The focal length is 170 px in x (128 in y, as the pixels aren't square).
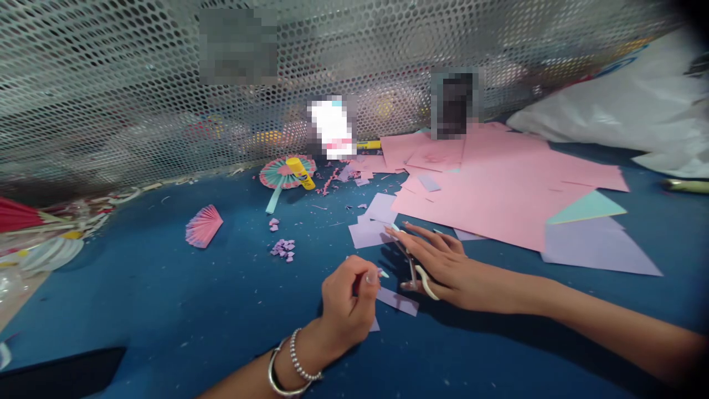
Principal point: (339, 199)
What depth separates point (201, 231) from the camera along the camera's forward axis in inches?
13.54

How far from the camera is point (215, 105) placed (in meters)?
1.037

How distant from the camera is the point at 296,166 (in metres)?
0.308

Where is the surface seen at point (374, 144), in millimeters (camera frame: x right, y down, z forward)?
(86, -179, 426)

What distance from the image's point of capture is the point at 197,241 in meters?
0.330

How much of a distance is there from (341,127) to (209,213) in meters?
0.393

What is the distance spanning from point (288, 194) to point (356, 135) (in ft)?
0.818

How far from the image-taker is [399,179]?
359mm

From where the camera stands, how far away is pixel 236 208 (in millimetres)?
386

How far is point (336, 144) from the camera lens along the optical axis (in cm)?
41.6

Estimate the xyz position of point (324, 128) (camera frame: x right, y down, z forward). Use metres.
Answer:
(-0.036, -0.220, 0.403)

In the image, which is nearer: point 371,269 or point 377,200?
point 371,269

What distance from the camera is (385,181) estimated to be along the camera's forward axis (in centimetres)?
36.3

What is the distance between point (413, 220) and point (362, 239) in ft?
0.320

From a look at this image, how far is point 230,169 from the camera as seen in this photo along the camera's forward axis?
0.484 metres

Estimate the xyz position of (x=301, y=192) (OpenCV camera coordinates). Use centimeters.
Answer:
(-8.5, -2.1, 38.4)

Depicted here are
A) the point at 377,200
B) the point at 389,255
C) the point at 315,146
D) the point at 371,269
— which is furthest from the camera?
the point at 315,146

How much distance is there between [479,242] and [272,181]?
41.9cm

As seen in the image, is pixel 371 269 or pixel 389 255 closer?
pixel 371 269

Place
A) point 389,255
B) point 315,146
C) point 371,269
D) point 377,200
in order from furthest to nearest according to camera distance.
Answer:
point 315,146, point 377,200, point 389,255, point 371,269

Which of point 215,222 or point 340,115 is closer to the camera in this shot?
point 215,222

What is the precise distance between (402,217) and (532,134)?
396 millimetres

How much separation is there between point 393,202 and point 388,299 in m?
0.198
